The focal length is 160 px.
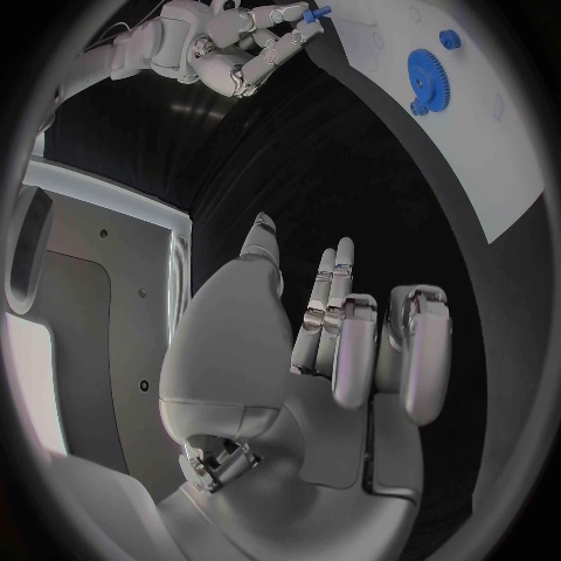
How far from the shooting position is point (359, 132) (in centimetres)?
45.7

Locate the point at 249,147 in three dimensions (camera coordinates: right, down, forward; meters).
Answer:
(-0.206, -0.656, 0.835)

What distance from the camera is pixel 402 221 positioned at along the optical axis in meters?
0.376

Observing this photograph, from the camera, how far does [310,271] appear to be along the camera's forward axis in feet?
1.838

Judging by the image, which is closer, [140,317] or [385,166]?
[385,166]

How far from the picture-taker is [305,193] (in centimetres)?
59.0

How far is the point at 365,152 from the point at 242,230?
63.4 cm

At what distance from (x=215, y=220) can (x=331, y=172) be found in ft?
2.578

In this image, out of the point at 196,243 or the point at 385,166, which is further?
the point at 196,243

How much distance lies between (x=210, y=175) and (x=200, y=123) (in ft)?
1.142

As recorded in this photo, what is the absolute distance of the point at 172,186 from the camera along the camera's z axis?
3.355 feet

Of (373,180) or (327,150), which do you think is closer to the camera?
(373,180)

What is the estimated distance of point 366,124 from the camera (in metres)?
0.438

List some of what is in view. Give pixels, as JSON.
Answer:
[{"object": "peg", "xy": [313, 15]}]

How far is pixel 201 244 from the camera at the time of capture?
3.579 feet

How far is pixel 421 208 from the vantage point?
34.0 cm

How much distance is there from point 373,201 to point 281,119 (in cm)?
64.3

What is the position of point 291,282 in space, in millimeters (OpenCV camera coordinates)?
(33, 3, 605)
